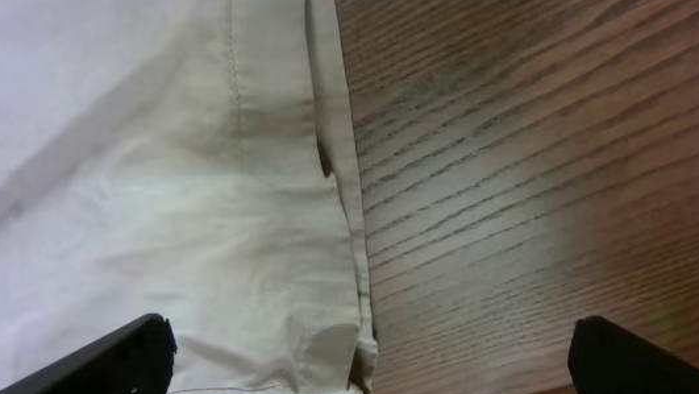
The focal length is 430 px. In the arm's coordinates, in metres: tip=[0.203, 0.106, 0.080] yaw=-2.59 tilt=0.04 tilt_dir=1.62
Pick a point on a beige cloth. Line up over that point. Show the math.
Beige cloth: pixel (152, 79)
Spot straight below the gripper: (376, 167)
Offset right in the picture ≈ -0.087 m
Offset up in the picture ≈ 0.035 m
Picture right, in the arm's axes = (cos(yaw), sin(yaw)) = (cos(-2.59), sin(-2.59)) = (-0.852, -0.524)
Picture up, in the arm's axes = (-sin(yaw), cos(yaw)) = (0.524, -0.852)
Move = offset right × picture right + offset up × picture up = -0.087 × (-0.852, -0.524) + 0.035 × (0.524, -0.852) = (0.092, 0.016) m
New position = tip + move = (0.203, 0.106) + (0.092, 0.016) = (0.295, 0.122) m
Distance to move = √(0.092² + 0.016²) = 0.093 m
Lined up before the move (within 0.02 m)? 0.093 ≥ 0.02, so no
